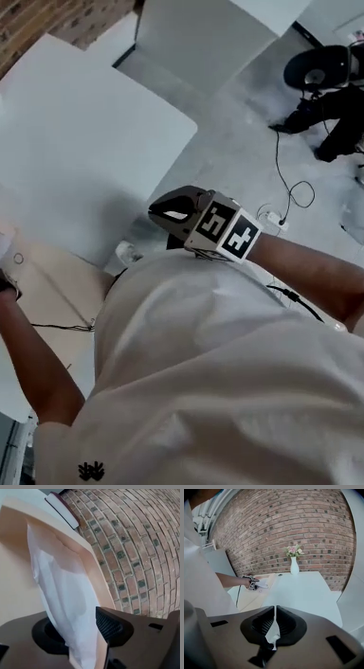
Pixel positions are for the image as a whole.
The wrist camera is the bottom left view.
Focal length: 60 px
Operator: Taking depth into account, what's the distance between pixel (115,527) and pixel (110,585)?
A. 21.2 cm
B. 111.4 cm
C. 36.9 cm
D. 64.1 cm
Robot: C.
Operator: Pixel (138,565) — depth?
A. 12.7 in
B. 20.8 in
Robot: A.
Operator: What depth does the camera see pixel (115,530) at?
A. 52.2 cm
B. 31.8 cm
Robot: B.
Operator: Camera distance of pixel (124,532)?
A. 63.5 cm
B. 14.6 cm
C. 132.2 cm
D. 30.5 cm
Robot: D.
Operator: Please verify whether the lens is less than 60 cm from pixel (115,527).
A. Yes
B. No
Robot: A.
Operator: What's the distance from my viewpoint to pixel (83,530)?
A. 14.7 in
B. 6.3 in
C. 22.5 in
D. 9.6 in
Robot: A.
